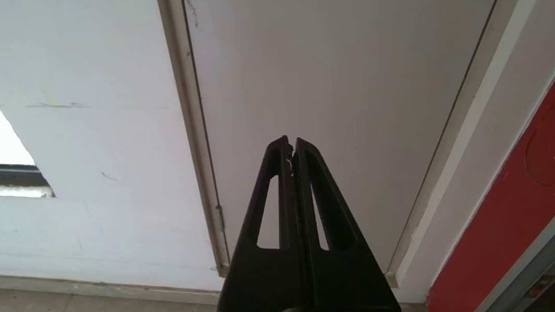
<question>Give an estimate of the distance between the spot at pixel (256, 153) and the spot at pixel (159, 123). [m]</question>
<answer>0.221 meters.</answer>
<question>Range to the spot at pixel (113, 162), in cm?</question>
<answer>77.3 centimeters.</answer>
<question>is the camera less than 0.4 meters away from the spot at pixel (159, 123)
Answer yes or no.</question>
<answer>No.</answer>
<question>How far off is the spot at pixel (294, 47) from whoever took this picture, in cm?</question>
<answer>60.6 centimeters.</answer>
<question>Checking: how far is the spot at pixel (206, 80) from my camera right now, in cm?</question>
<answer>65.9 centimeters.</answer>
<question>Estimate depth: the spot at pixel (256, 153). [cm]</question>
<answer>77.0 centimeters.</answer>
